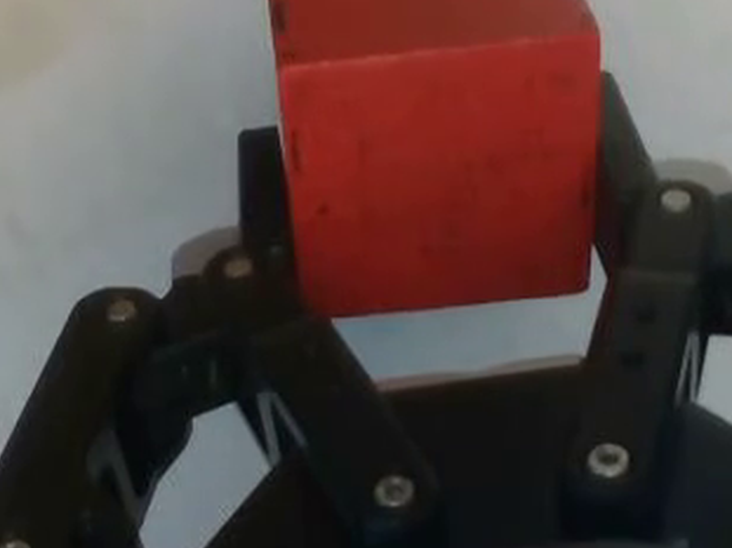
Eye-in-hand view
Distance of the surface at [64, 12] from the lens, in mm? No need to be exact. Leave out the unit. Answer: 365
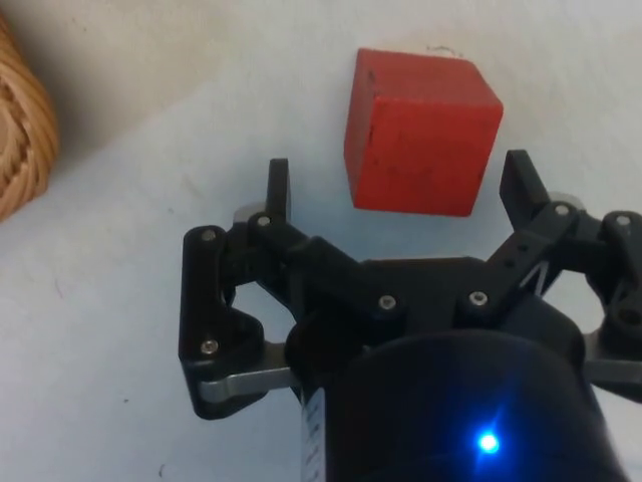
Distance of the cube at [420, 132] from the lens, in mm? No need to be exact. Leave out the unit. Answer: 225
